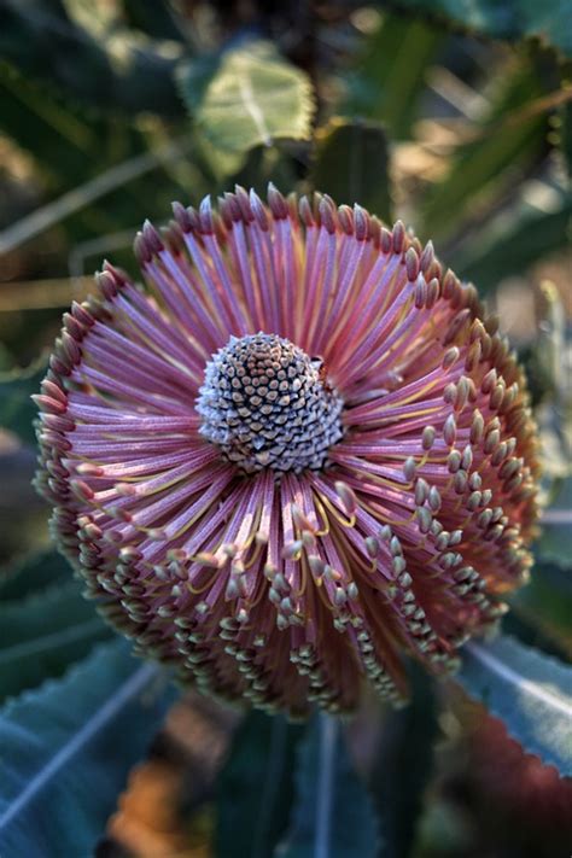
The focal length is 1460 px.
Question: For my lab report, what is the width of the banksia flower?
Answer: 88 millimeters

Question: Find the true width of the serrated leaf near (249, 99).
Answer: 25 millimeters

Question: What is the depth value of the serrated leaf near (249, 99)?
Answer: 280 millimeters

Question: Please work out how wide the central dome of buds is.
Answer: 24 millimeters

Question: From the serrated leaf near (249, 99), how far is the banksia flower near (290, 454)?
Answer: 78 millimeters

